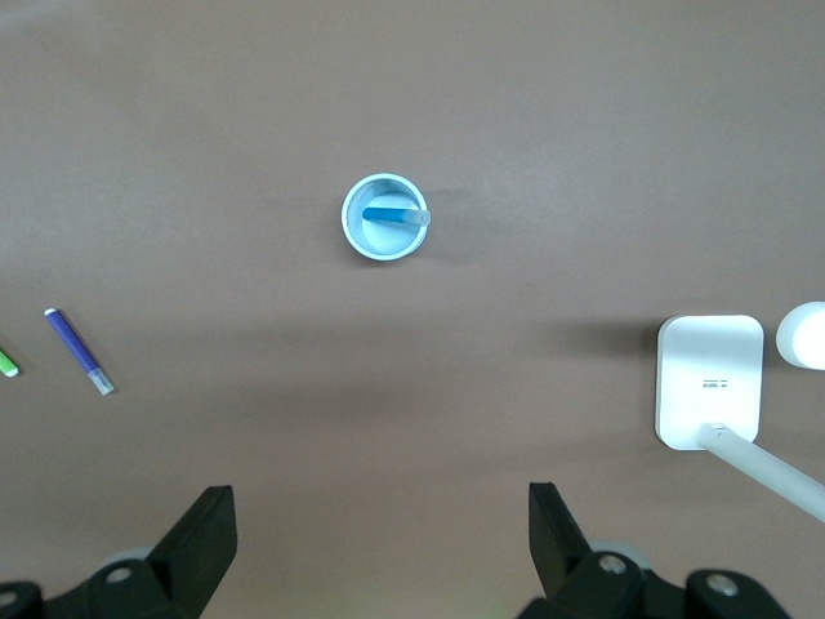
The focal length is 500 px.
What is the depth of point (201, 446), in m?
0.669
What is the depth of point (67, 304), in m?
0.653
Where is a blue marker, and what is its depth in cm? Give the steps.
Position in the image: (56, 319)
Opposite edges: (49, 309), (109, 392)
Apparent span = √((109 − 49)² + (392 − 309)²) = 102 px
Physical span ≈ 13.1 cm
Distance from the camera = focal length × physical span / apparent span = 500 × 13.1 / 102 = 64.2 cm
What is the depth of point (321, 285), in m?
0.632
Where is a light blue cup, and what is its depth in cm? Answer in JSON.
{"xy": [388, 239], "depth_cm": 61.4}
